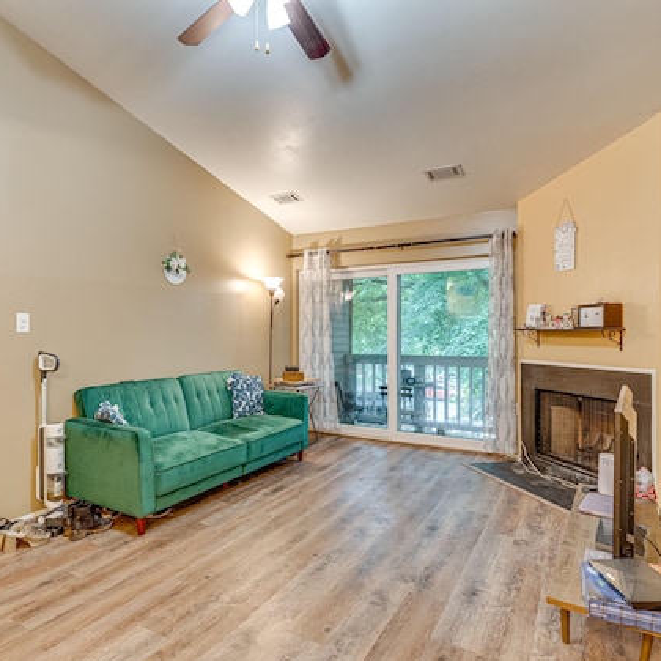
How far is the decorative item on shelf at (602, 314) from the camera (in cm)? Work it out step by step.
Edge pixels: (576, 316), (623, 315)
True size ≈ 35.3 cm
Apparent size = √((623 − 576)² + (316 − 315)²) = 47 px
Focal length ≈ 470 px
Distance from the camera = focal length × true size ÷ apparent size = 470 × 35.3 ÷ 47 = 353.0 cm
